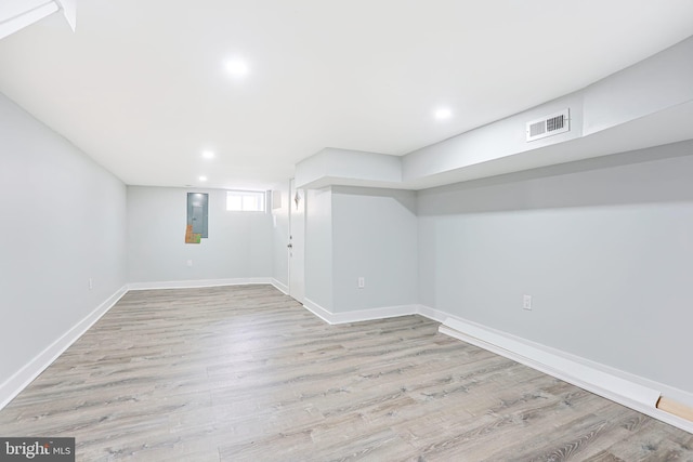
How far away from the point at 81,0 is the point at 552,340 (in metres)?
3.94

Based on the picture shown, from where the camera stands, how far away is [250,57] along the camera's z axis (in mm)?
1798

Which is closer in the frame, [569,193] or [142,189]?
[569,193]

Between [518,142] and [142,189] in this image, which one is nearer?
[518,142]

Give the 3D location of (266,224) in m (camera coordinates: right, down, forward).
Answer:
(-1.85, -0.15, 7.42)

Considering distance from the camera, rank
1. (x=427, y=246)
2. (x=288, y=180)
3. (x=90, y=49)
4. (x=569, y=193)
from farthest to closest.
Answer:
(x=288, y=180) → (x=427, y=246) → (x=569, y=193) → (x=90, y=49)

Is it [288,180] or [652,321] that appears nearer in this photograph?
[652,321]

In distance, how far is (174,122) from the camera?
2.85m

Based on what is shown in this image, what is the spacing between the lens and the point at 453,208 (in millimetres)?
4070

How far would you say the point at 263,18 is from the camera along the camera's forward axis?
1473 mm

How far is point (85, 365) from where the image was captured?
2.82 m

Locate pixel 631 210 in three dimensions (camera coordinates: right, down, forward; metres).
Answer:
(2.18, -0.16, 2.44)

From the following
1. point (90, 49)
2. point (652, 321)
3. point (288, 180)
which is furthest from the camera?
point (288, 180)

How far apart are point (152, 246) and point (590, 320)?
7.18 meters

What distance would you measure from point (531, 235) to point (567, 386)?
4.44 ft

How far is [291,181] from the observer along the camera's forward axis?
5.80m

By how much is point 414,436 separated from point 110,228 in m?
5.36

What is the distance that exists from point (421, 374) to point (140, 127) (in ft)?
11.0

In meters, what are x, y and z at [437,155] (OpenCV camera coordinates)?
(0.98, -0.82, 3.43)

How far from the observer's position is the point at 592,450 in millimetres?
1759

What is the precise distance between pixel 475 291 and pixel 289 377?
7.63ft

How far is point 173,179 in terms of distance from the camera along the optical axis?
5.79m

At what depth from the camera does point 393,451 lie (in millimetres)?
1743
